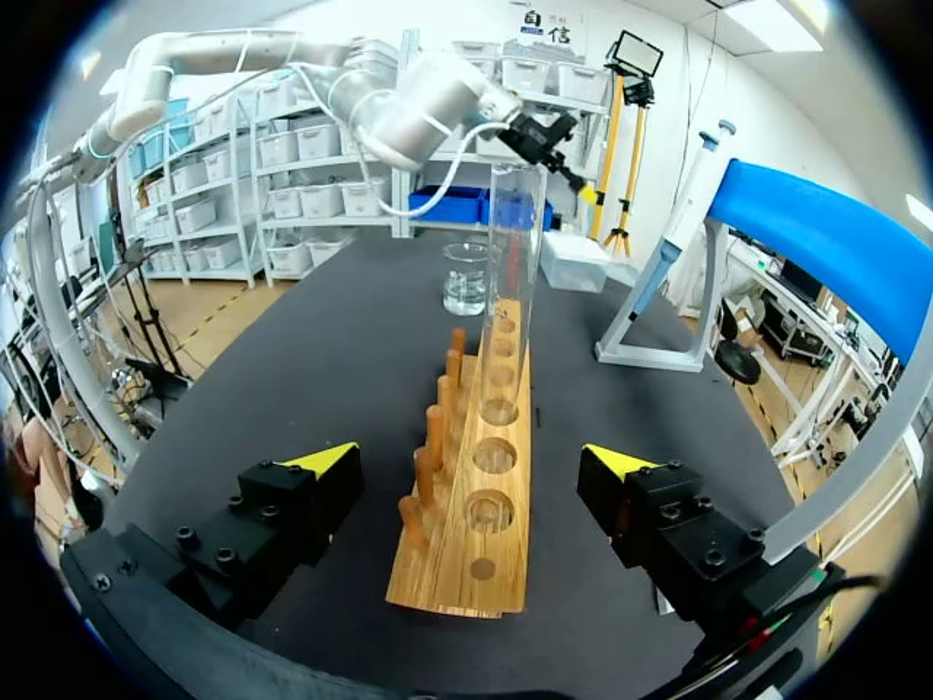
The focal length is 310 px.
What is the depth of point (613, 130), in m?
1.22
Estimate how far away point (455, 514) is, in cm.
11.5
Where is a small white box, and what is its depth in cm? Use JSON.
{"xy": [322, 200], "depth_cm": 169.4}
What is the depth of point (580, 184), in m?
0.44
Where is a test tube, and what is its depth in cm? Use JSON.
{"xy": [516, 197], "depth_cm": 9.8}
